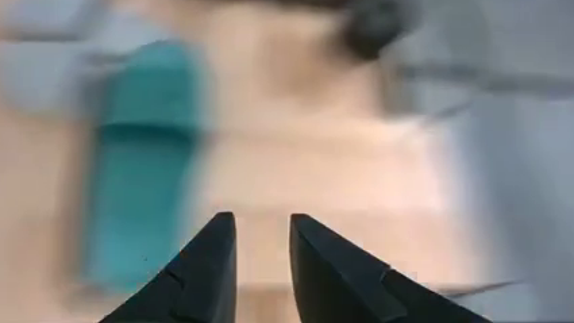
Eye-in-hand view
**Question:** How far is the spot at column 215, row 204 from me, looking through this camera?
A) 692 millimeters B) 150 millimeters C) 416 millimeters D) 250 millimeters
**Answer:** C

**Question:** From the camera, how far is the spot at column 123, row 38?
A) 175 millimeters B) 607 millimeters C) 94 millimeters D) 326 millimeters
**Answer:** B

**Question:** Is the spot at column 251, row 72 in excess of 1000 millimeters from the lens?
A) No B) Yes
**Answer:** A

